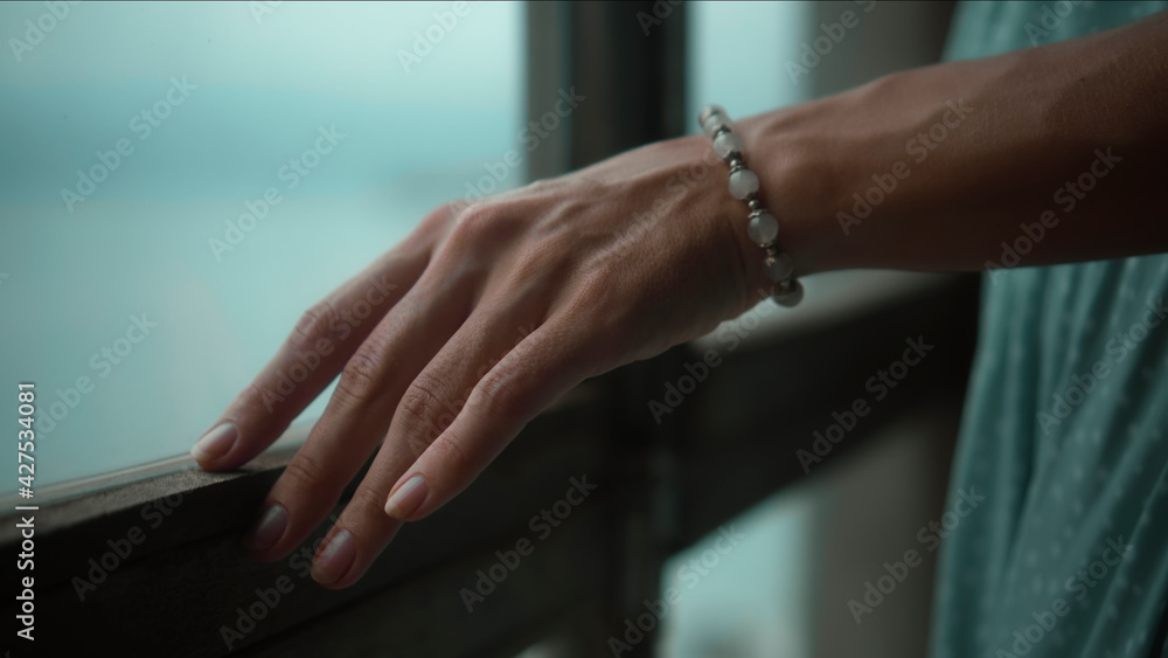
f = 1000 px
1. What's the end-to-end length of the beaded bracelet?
0.066 metres
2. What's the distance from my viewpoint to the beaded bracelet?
0.297 metres
